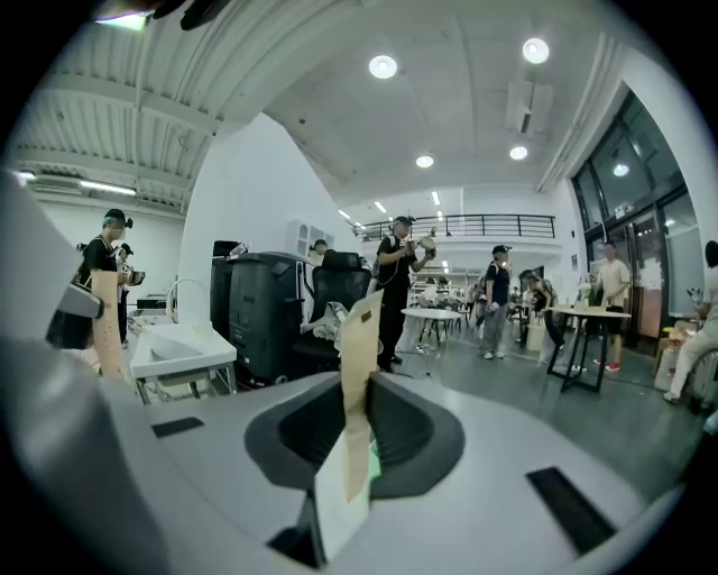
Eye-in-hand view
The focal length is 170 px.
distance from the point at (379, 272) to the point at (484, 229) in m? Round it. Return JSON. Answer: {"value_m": 5.4}
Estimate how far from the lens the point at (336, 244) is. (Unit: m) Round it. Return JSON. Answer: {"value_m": 3.6}
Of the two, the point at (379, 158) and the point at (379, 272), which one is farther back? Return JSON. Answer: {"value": "point at (379, 158)"}
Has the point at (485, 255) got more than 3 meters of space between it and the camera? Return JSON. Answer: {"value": true}
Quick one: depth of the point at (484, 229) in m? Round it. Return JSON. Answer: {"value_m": 4.7}
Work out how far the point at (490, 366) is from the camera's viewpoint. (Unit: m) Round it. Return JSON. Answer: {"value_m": 1.6}
